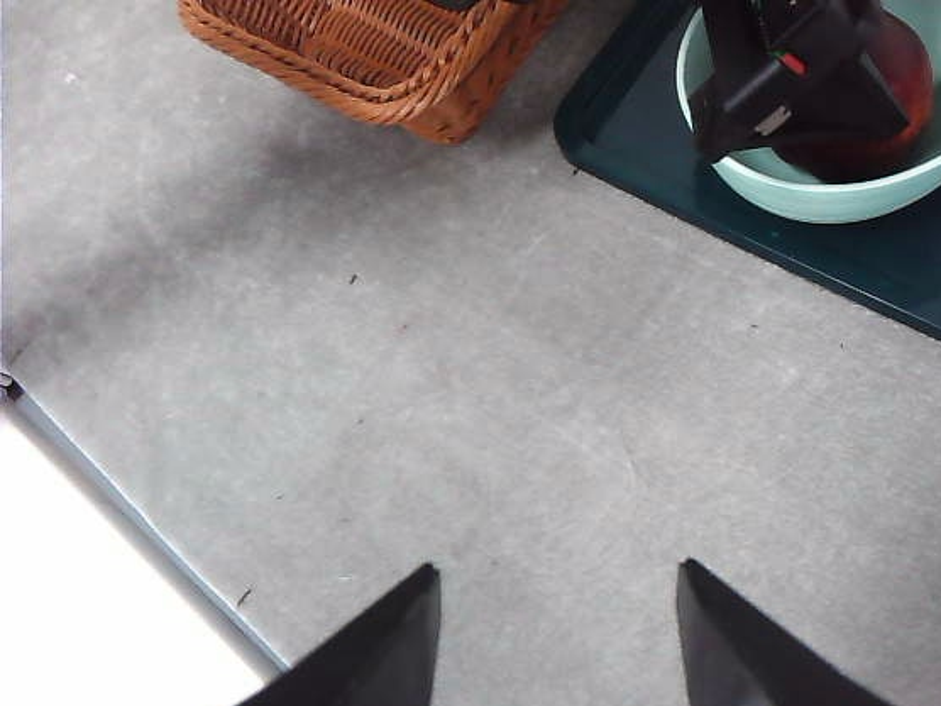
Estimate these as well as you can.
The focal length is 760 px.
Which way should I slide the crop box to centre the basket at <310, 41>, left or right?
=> Left.
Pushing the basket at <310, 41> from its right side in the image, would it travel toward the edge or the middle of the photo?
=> The edge.
